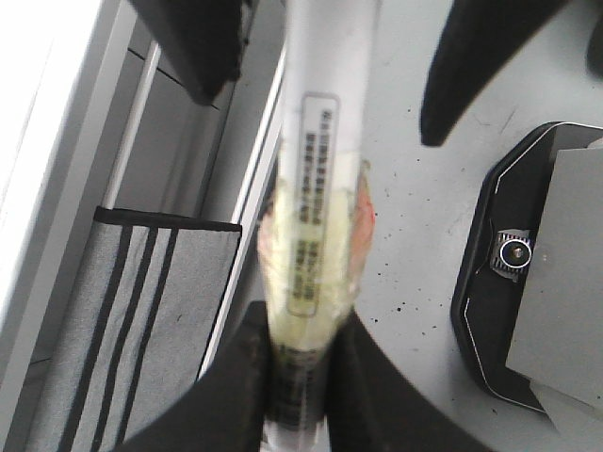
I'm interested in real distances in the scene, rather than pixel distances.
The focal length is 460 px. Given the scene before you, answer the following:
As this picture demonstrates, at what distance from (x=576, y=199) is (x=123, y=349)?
64.4cm

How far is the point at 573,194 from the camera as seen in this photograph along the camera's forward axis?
0.71 m

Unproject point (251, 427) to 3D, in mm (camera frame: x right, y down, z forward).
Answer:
(-7, 32, 67)

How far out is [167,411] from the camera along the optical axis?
0.07 m

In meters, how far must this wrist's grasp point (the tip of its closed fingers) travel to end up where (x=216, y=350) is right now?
0.55

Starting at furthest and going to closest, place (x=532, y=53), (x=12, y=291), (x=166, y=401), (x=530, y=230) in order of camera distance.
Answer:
1. (x=532, y=53)
2. (x=530, y=230)
3. (x=166, y=401)
4. (x=12, y=291)

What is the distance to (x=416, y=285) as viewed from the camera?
0.96m

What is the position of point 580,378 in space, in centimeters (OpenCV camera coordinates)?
(35.2, 21.6, 59.2)

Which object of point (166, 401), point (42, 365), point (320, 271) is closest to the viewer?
point (320, 271)

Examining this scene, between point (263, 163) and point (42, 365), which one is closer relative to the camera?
point (42, 365)

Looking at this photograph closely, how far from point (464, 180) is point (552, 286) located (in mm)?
306

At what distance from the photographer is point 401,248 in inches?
38.22

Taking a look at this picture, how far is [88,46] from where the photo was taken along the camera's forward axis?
0.849 ft

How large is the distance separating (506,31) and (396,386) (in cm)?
6.0

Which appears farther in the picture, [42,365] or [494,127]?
[494,127]

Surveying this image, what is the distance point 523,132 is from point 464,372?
0.49 metres

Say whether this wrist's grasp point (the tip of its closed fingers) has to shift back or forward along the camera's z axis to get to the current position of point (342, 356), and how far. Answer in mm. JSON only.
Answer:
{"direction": "back", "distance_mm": 25}

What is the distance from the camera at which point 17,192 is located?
0.25 meters

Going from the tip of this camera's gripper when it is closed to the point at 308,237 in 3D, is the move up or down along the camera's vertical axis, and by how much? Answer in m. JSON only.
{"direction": "up", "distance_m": 0.028}

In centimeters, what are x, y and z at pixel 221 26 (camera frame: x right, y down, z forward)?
(-1.7, -3.7, 9.6)

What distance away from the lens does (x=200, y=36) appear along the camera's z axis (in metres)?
0.09

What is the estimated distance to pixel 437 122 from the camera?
90 mm

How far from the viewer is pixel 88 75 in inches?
10.47

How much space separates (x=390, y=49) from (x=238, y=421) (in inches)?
40.71

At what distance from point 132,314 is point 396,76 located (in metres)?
0.78

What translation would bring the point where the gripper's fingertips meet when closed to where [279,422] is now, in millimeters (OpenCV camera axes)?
(-4, 12, -18)
